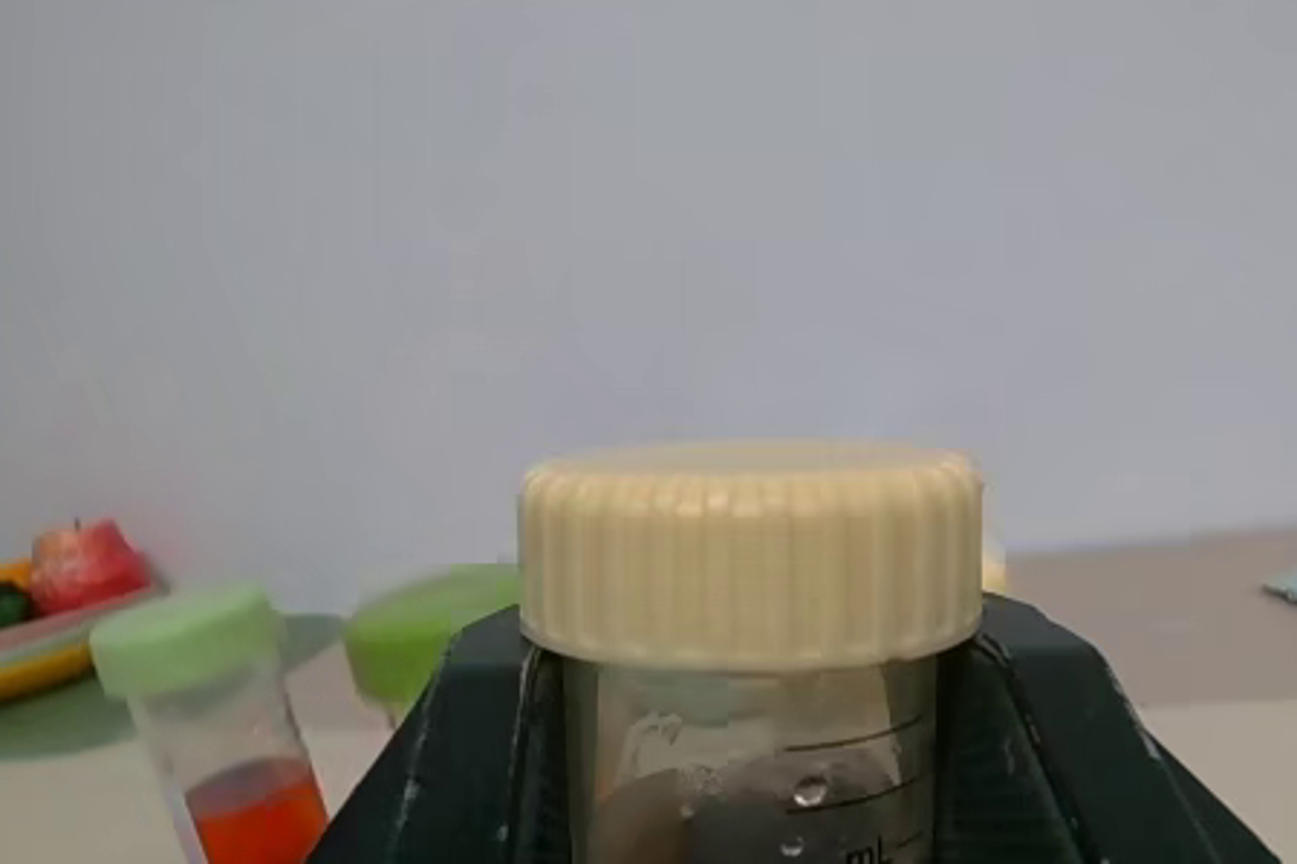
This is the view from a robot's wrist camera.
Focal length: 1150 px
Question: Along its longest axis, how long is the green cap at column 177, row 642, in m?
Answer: Around 0.035 m, longest side.

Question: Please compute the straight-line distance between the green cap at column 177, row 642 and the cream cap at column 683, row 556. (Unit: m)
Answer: Straight line: 0.165 m.

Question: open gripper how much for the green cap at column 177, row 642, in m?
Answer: I'd put it at 0.018 m.

